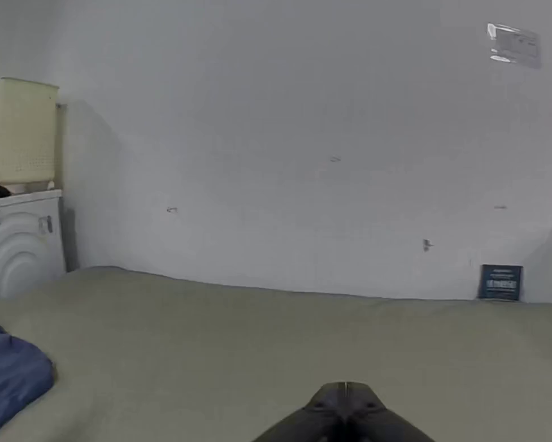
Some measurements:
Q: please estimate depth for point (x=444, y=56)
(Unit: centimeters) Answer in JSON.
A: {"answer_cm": 94.4}
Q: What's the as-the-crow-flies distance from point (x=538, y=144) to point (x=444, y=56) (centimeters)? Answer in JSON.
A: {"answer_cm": 47.7}
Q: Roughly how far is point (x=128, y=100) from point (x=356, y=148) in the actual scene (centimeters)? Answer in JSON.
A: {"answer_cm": 100.1}
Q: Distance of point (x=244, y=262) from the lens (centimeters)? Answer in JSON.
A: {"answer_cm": 121.9}
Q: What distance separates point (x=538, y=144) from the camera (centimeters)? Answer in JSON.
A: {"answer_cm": 87.7}
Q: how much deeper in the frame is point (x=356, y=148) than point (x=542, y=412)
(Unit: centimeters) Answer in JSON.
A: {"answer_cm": 71.2}
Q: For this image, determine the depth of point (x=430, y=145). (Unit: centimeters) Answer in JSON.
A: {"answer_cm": 99.5}
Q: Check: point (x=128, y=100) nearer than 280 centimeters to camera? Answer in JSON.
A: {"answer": true}
